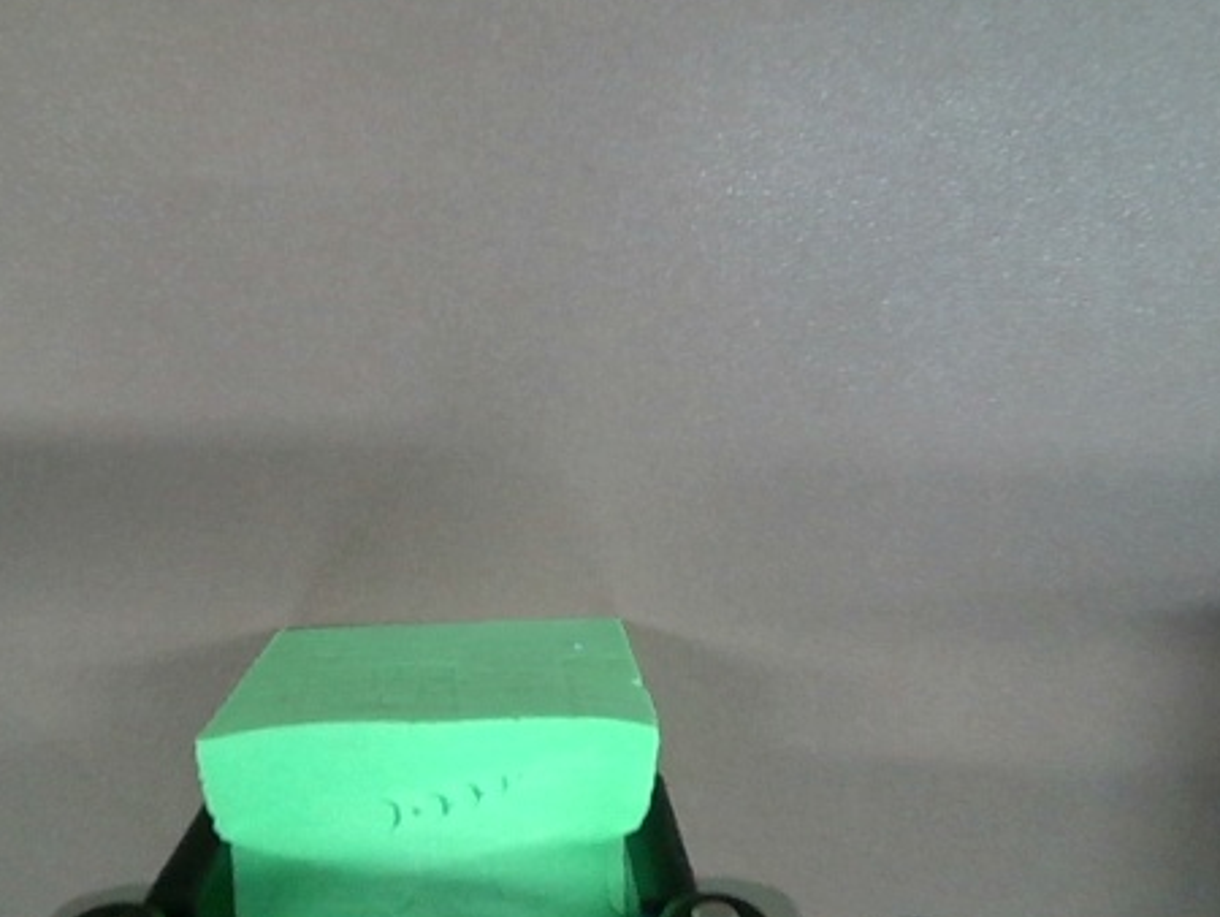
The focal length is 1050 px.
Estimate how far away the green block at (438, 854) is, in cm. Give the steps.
Real span ≈ 5.0 cm
Opposite edges: (234, 854), (622, 854)
Apparent span = 622 - 234 = 388 px
Depth = focal length · real span / apparent span = 1050 · 5.0 / 388 = 13.5 cm
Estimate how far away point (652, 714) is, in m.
0.137
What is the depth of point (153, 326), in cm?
18.8
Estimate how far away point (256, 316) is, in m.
0.187
